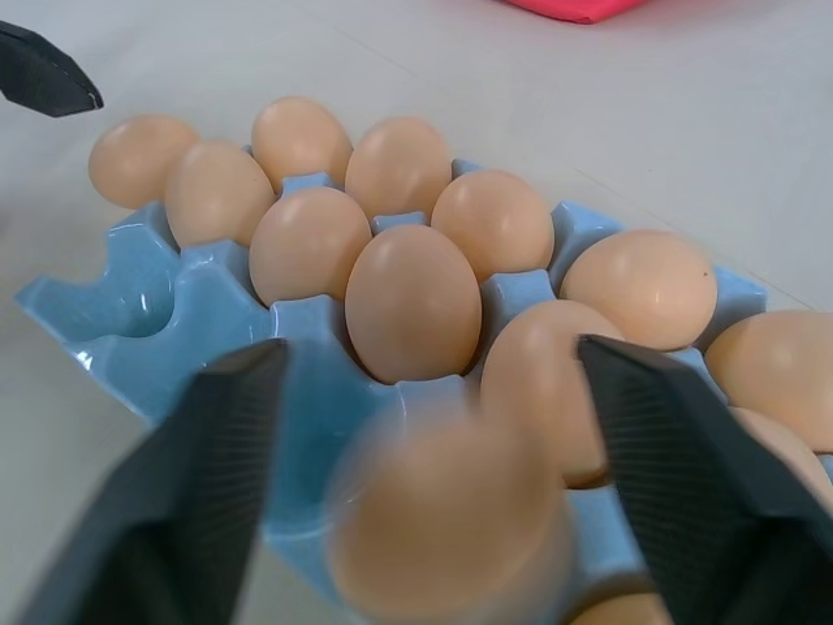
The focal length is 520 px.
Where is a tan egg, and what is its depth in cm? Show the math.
Position in the image: (134, 156)
Opposite edges: (110, 199), (163, 114)
Size in the image = sqrt((163 - 110)^2 + (199 - 114)^2) = 100 px
Real size ≈ 4.1 cm
Distance = focal length * real size / size in the image = 520 * 4.1 / 100 = 21.3 cm
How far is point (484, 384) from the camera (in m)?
0.125
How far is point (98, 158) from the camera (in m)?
0.204
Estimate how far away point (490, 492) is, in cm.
9.0
